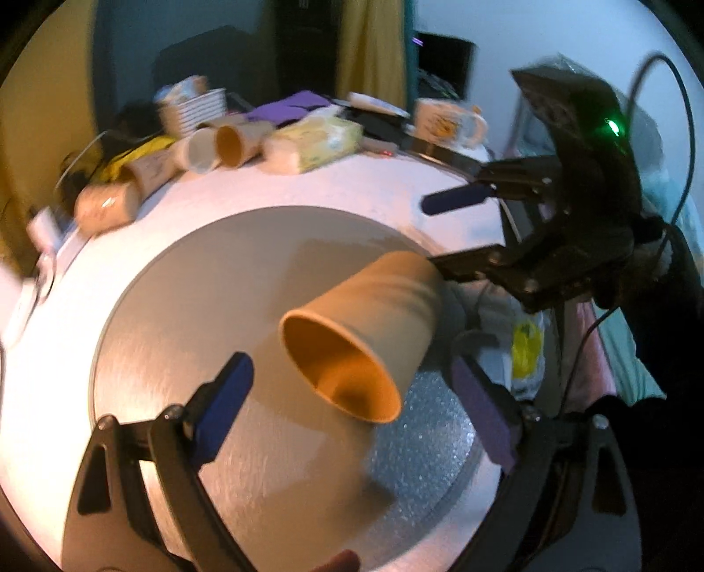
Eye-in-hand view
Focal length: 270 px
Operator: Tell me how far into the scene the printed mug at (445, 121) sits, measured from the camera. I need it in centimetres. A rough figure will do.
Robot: Looks like 38 centimetres.
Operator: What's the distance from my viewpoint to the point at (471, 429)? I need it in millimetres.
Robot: Maybe 136 millimetres.
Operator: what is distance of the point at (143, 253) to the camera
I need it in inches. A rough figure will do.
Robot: About 9 inches.
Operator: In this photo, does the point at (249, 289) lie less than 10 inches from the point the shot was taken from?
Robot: yes
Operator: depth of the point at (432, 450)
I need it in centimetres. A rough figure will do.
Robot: 13 centimetres from the camera.
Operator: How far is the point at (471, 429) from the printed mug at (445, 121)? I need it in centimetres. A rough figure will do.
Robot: Close to 46 centimetres.
